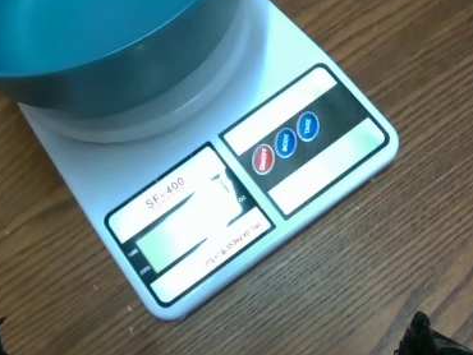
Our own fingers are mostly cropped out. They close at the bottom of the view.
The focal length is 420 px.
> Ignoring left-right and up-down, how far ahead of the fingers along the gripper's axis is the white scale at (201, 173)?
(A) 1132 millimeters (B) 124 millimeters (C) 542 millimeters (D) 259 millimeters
(B)
